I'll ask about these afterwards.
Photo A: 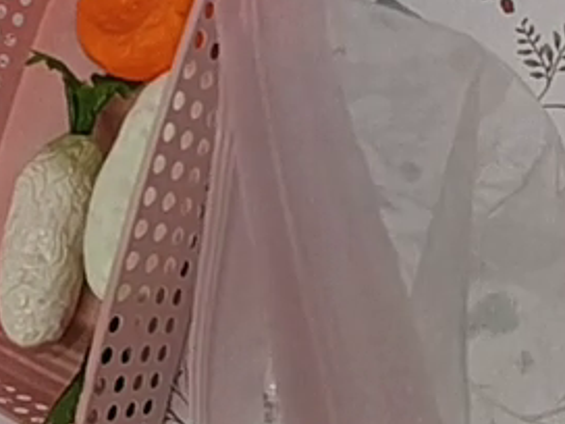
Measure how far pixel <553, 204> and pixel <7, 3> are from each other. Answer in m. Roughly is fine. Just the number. 0.36
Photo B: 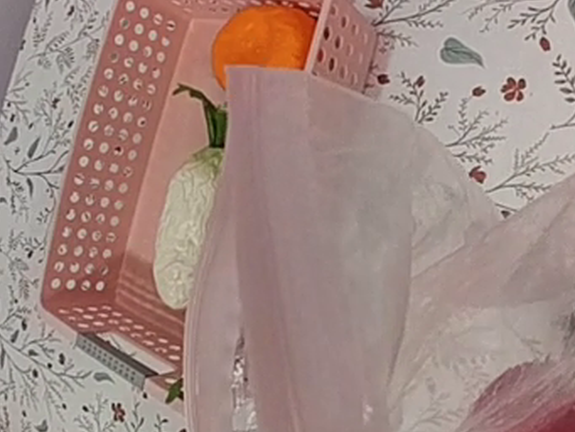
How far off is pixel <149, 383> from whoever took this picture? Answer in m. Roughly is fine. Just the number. 0.36
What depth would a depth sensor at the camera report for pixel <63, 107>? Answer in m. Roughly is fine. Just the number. 0.60
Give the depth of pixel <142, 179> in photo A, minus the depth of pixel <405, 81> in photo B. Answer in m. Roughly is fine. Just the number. -0.08
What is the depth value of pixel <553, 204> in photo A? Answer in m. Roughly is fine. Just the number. 0.29
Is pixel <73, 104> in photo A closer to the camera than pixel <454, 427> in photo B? Nope
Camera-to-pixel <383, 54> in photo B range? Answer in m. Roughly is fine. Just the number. 0.39
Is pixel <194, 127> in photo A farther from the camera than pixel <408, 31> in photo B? Nope
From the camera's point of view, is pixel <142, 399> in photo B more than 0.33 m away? Yep
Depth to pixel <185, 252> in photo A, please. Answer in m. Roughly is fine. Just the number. 0.35
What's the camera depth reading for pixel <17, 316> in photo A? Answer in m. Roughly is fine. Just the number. 0.38
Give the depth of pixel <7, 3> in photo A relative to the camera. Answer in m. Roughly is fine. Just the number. 0.44
